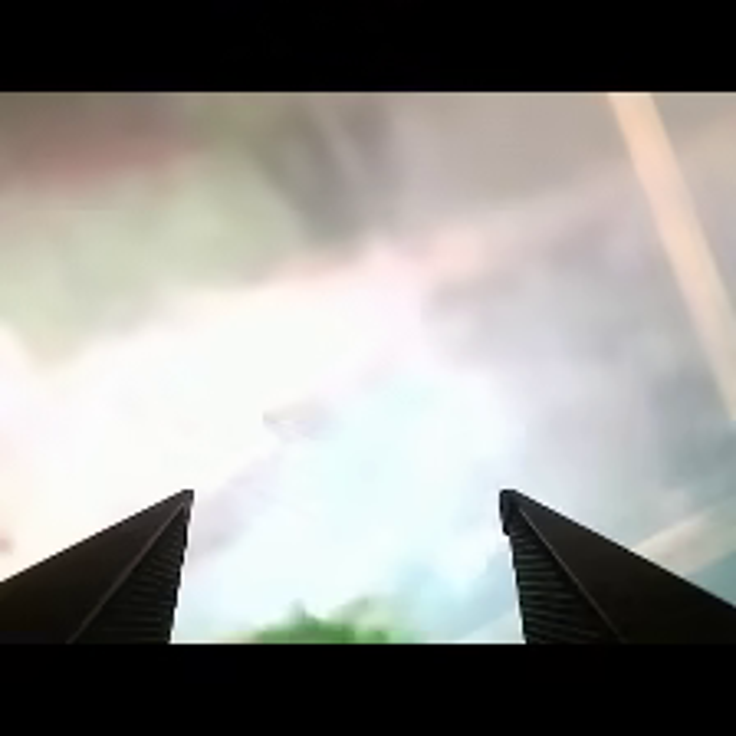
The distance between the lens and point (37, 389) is 0.366m.
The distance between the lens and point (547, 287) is 0.431m.
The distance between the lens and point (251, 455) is 0.384m.
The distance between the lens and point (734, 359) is 0.456m.
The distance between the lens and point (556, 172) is 0.449m.
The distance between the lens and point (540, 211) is 0.443m.
